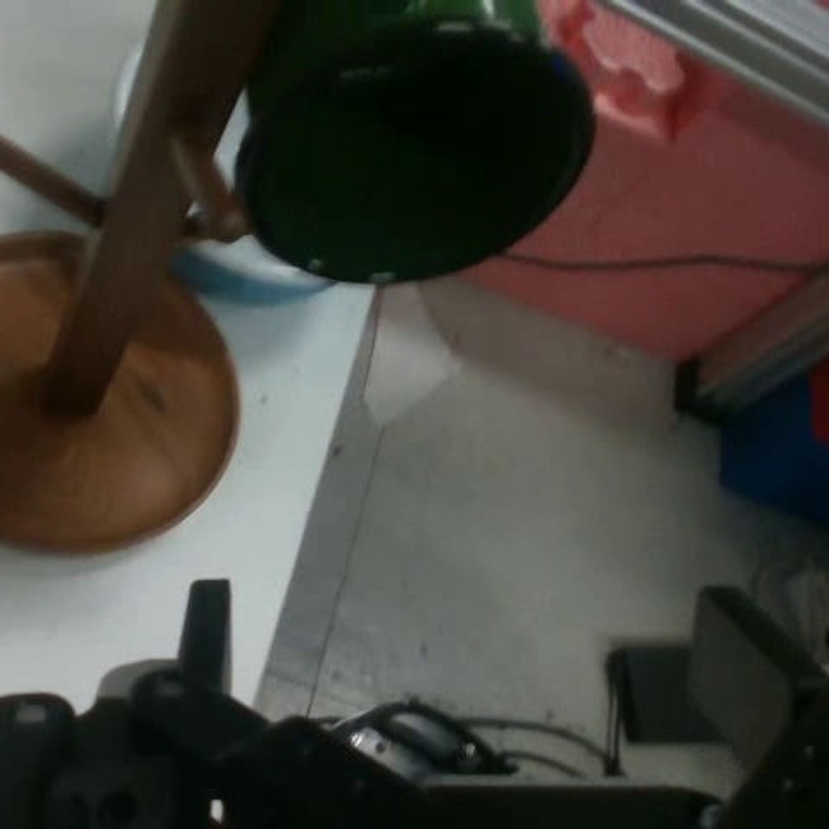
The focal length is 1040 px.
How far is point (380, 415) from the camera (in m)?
1.224
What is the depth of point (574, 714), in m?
1.134
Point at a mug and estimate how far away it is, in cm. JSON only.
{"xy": [411, 156], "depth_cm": 30.8}
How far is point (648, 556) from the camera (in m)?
1.255
